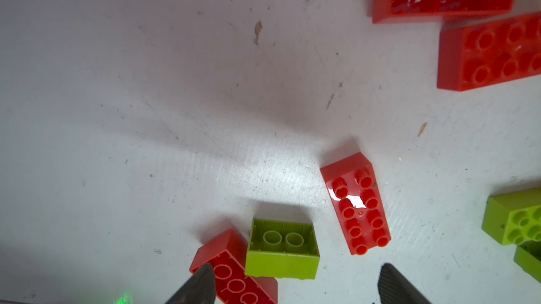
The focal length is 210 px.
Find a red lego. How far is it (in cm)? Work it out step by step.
Pixel: (493, 52)
Edge pixels: (505, 19), (517, 79)
Size in pixels = √((517 − 505)² + (79 − 19)²) = 61 px
Actual size ≈ 3.2 cm
Distance from the camera = focal length × actual size ÷ size in pixels = 210 × 3.2 ÷ 61 = 11.0 cm
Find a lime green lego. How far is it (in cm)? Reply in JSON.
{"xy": [283, 250], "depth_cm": 15.3}
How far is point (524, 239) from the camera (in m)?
0.17
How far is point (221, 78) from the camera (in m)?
0.13
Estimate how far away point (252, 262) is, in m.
0.14
